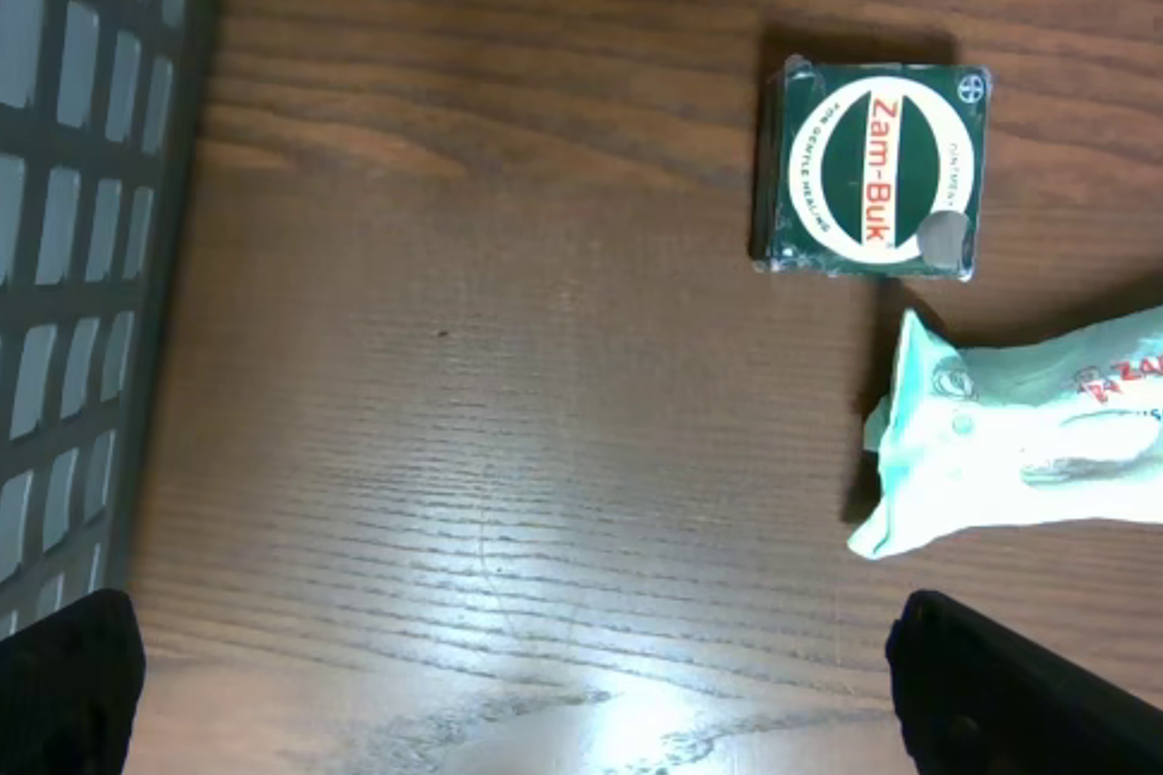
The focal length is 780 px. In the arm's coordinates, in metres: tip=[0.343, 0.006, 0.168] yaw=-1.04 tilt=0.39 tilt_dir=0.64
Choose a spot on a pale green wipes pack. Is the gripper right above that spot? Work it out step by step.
Pale green wipes pack: at (1066, 419)
Going straight down, the gripper lands at: (528, 424)
Error right in the picture ~ 0.158 m
Error up in the picture ~ 0.008 m
Picture right, in the arm's axes = (cos(yaw), sin(yaw)) = (cos(-1.04), sin(-1.04)) = (0.506, -0.862)
Picture up, in the arm's axes = (-sin(yaw), cos(yaw)) = (0.862, 0.506)
Move = error right * picture right + error up * picture up = 0.158 * (0.506, -0.862) + 0.008 * (0.862, 0.506) = (0.087, -0.132) m
New position = tip + move = (0.343, 0.006) + (0.087, -0.132) = (0.430, -0.126) m
Distance to move = sqrt(0.087**2 + (-0.132)**2) = 0.158 m
Lined up (within 0.02 m)? 0.158 >= 0.02, so no
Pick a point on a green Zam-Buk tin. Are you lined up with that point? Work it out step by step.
Green Zam-Buk tin: at (874, 166)
Going straight down, the gripper lands at: (528, 424)
Error right in the picture ~ 0.105 m
Error up in the picture ~ 0.084 m
Picture right, in the arm's axes = (cos(yaw), sin(yaw)) = (cos(-1.04), sin(-1.04)) = (0.506, -0.862)
Picture up, in the arm's axes = (-sin(yaw), cos(yaw)) = (0.862, 0.506)
Move = error right * picture right + error up * picture up = 0.105 * (0.506, -0.862) + 0.084 * (0.862, 0.506) = (0.126, -0.048) m
New position = tip + move = (0.343, 0.006) + (0.126, -0.048) = (0.469, -0.042) m
Distance to move = sqrt(0.126**2 + (-0.048)**2) = 0.135 m
Lined up (within 0.02 m)? 0.135 >= 0.02, so no
